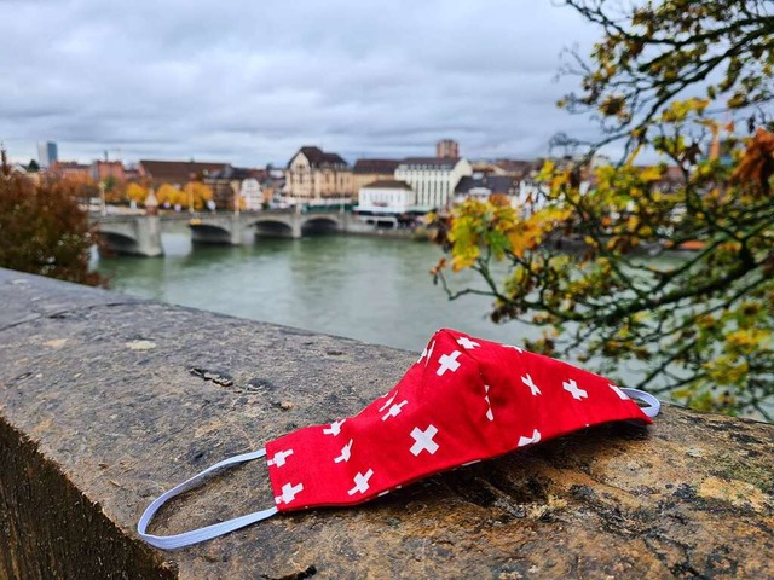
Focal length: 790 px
The range from the camera to point column 156, row 435 is 36.5 centimeters.
The camera depth at the white ear loop at column 201, row 531 is 35.8 centimeters.
The photo places the face mask at column 428, row 428 at a depth of 36.0 centimeters.
Along the camera's viewing axis, point column 451, row 430 is 36.0 centimeters out.
Point column 57, row 489 is at a depth of 36.3 centimeters.
Taking depth into account, the face mask at column 428, row 428 and the white ear loop at column 201, row 531 are 11.3 centimeters apart.
The range from the camera to point column 173, row 417 is 36.7 centimeters.
